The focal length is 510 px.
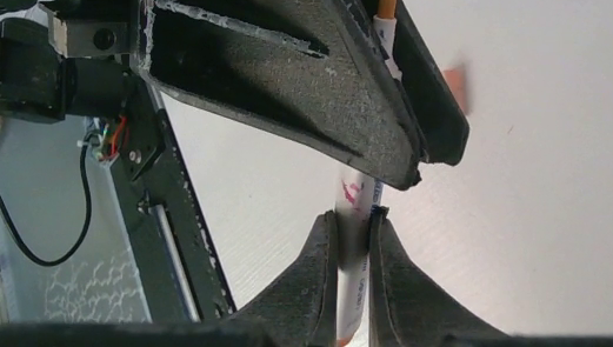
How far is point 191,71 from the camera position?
0.471 feet

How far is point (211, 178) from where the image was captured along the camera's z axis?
1.575 feet

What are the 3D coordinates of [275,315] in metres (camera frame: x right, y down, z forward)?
(-0.005, 0.022, 0.080)

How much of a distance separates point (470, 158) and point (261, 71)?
0.197 m

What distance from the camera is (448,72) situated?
307mm

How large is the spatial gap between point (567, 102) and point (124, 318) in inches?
19.65

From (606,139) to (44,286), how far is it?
72.5 cm

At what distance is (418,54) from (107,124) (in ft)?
1.742

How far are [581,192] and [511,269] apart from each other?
0.059 metres

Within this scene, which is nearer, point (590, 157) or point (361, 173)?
point (361, 173)

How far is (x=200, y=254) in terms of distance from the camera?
1.592 ft

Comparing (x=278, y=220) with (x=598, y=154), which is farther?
(x=278, y=220)

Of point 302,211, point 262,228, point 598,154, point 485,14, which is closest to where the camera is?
point 598,154

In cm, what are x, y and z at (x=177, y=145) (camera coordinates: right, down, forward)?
(-12.7, -2.8, 52.2)

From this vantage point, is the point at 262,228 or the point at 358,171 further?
the point at 262,228

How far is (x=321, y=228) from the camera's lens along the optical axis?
13.0cm

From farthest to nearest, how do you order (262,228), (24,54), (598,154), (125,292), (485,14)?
1. (125,292)
2. (24,54)
3. (262,228)
4. (485,14)
5. (598,154)

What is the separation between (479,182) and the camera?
0.293 meters

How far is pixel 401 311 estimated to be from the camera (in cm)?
8.0

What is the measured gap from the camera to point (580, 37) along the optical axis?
25.4cm

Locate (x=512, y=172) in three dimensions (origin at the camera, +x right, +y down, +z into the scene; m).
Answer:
(0.118, -0.001, 0.279)

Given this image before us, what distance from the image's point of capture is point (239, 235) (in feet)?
1.470

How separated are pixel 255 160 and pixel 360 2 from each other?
0.323 metres
